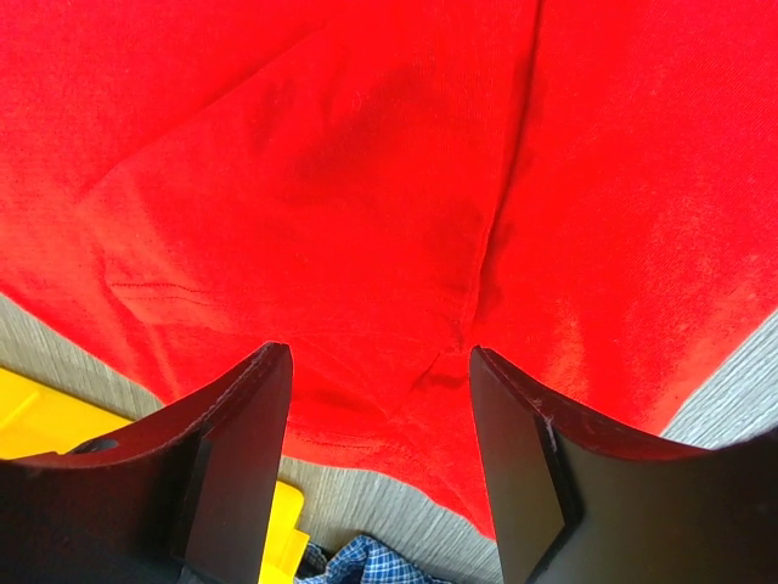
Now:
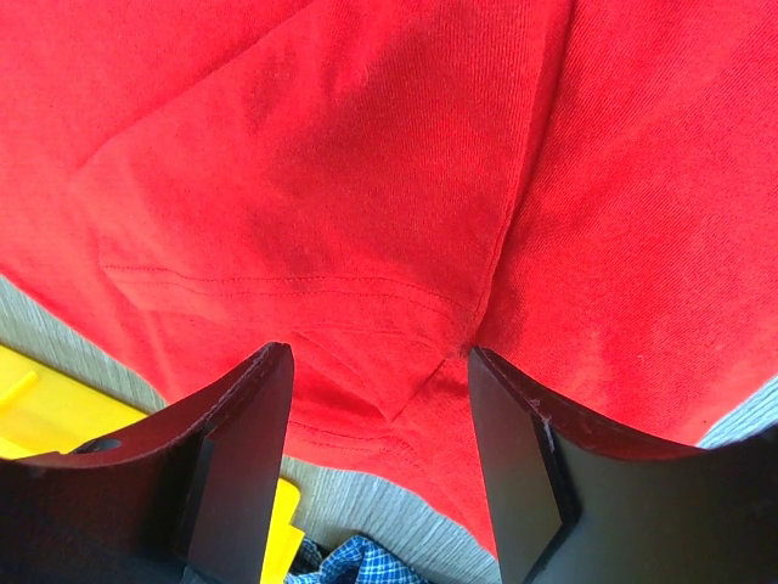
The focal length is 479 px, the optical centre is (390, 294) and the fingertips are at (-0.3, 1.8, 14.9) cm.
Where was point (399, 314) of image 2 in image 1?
[395, 315]
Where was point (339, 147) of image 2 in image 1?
[336, 164]
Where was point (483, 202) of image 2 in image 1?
[467, 207]
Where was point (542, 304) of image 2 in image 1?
[525, 297]
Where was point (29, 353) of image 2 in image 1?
[31, 374]
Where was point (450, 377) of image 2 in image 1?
[445, 372]
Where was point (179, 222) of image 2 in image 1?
[184, 238]
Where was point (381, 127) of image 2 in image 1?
[373, 144]
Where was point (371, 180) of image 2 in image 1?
[365, 193]
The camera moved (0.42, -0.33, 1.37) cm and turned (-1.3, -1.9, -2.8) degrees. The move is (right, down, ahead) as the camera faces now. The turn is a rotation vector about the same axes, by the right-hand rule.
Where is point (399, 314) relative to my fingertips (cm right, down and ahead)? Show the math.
Same point in image 1: (395, 315)
Lens distortion: small
Corrected for the turn = (395, 315) rotated by (1.3, 1.9, 2.8) degrees = (410, 305)
Parallax in x = 410 - 399 = 11 px
Pixels from centre = 410 - 390 = 20 px
Depth = (focal length * move right - pixels from centre * move ahead) / parallax = (479 * 0.42 - 20 * 1.37) / 11 = (201.18 - 27.4) / 11 = 173.78 / 11 = 15.8 cm
Right of the camera = (x - centre x) * depth / focal length = (399 - 390) * 15.8 / 479 = 0.3 cm
Down from the camera = (y - centre y) * depth / focal length = (314 - 294) * 15.8 / 479 = 0.7 cm
From the fingertips = (right, down, depth) - fingertips = (0.3, 0.7, 15.8) - (-0.3, 1.8, 14.9) = (0.6, -1.1, 0.9) cm
Would the fingertips close on that exact spot? maybe
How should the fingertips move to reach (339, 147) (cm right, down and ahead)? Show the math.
Same point in image 1: (336, 164)
Lens distortion: small
Corrected for the turn = (336, 164) rotated by (1.3, 1.9, 2.8) degrees = (358, 151)
Parallax in x = 358 - 339 = 19 px
Pixels from centre = 358 - 390 = -32 px
Depth = (focal length * move right - pixels from centre * move ahead) / parallax = (479 * 0.42 - (-32) * 1.37) / 19 = (201.18 - (-43.84)) / 19 = 245.02 / 19 = 12.9 cm
Right of the camera = (x - centre x) * depth / focal length = (339 - 390) * 12.9 / 479 = -1.4 cm
Down from the camera = (y - centre y) * depth / focal length = (147 - 294) * 12.9 / 479 = -4.0 cm
From the fingertips = (right, down, depth) - fingertips = (-1.4, -4.0, 12.9) - (-0.3, 1.8, 14.9) = (-1.1, -5.8, -2.0) cm
Would the fingertips close on that exact spot? no
